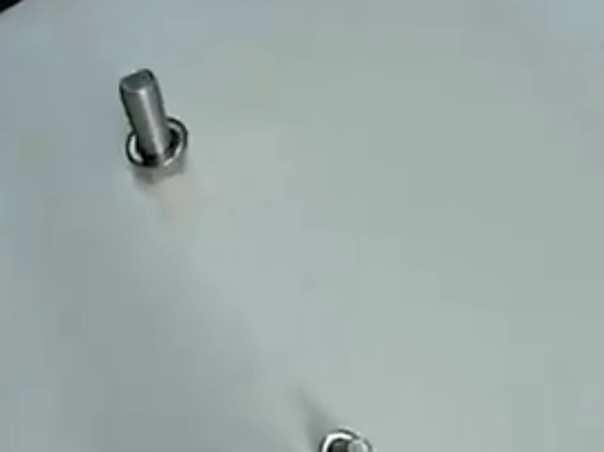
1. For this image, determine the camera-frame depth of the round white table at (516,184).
28.0 cm.
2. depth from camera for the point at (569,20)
39.2 cm.
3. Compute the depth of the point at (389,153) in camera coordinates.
28.2 cm.
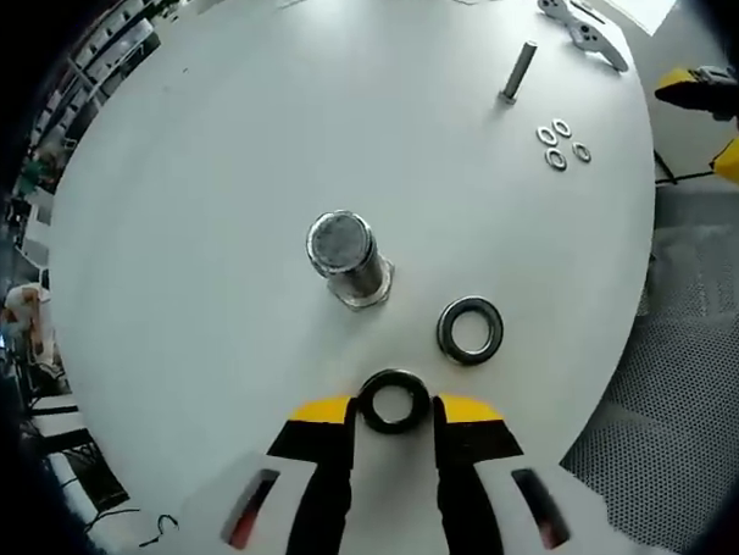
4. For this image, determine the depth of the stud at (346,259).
6.9 cm.
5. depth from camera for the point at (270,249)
14.2 cm.
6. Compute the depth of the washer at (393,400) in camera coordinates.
12.3 cm.
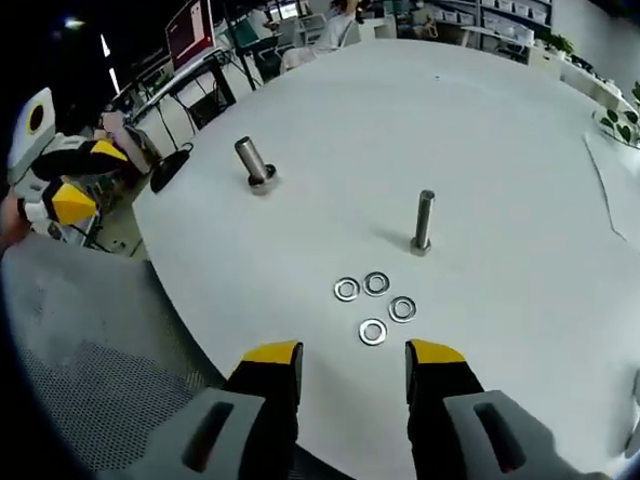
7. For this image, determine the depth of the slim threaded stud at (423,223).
13.9 cm.
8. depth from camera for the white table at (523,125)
21.3 cm.
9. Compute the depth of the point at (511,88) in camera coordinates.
28.7 cm.
